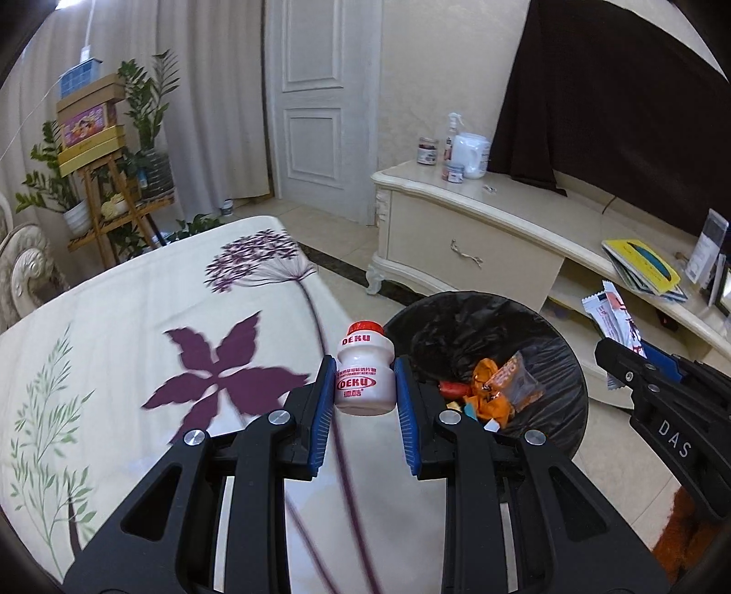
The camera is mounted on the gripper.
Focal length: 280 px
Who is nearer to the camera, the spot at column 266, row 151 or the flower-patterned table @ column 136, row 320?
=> The flower-patterned table @ column 136, row 320.
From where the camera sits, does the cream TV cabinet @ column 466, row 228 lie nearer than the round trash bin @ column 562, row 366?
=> Nope.
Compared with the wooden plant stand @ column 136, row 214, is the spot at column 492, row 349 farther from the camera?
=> Nope.
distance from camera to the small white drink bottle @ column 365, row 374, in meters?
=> 0.105 m.
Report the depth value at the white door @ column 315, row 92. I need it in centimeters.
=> 138.7 cm.
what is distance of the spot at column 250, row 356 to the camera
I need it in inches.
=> 7.8 in.
